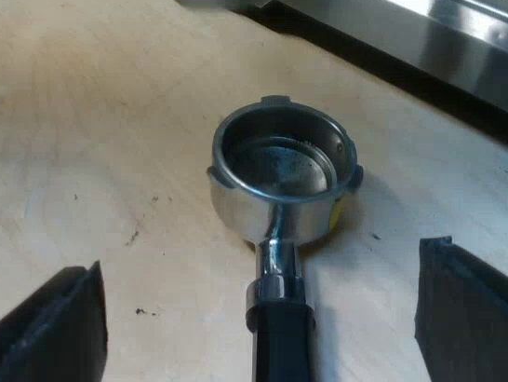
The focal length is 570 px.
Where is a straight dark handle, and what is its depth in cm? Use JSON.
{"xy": [282, 325], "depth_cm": 20.3}
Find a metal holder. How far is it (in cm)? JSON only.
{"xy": [282, 171], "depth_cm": 26.4}
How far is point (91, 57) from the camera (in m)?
0.354
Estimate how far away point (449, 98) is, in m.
0.299
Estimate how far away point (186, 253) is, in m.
0.255
